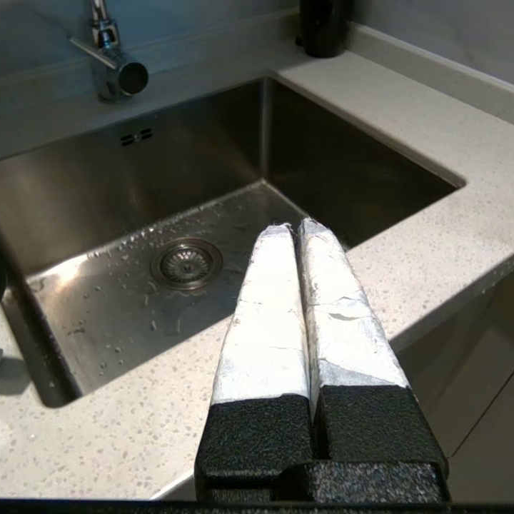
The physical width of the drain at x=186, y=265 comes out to 11.0 centimeters.
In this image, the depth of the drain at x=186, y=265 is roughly 74.1 centimeters.
